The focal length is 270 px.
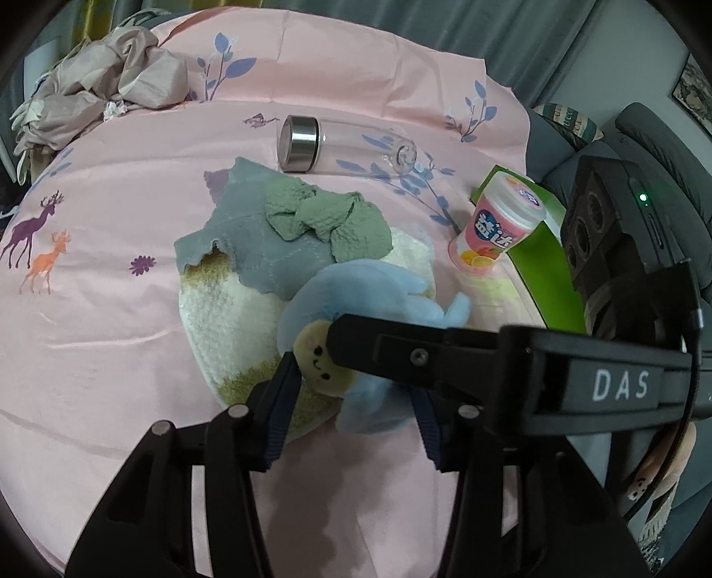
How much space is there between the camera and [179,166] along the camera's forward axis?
22.8 centimetres

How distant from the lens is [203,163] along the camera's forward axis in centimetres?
24.2

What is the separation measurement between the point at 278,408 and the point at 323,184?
0.255 m

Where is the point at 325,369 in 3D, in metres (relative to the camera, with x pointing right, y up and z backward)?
(-0.012, -0.030, -0.101)

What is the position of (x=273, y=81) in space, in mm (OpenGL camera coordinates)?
(-160, 398, -387)

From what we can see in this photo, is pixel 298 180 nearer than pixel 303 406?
No

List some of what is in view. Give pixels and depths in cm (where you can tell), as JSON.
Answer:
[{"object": "pink printed sheet", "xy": [111, 355]}, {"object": "cream towel", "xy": [222, 320], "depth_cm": 15.9}, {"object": "blue plush toy", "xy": [378, 289], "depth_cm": 11.5}]

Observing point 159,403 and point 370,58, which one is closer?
point 159,403

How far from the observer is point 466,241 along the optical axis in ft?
0.853

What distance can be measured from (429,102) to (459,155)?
0.515 ft

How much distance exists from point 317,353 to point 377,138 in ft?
0.920

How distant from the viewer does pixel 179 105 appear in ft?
1.000

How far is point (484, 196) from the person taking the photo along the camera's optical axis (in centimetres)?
22.4

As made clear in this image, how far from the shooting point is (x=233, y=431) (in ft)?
0.210

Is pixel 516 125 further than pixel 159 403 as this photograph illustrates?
Yes

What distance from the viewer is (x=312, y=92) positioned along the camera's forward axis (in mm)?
428

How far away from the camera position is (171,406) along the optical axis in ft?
0.402

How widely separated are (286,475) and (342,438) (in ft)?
0.134
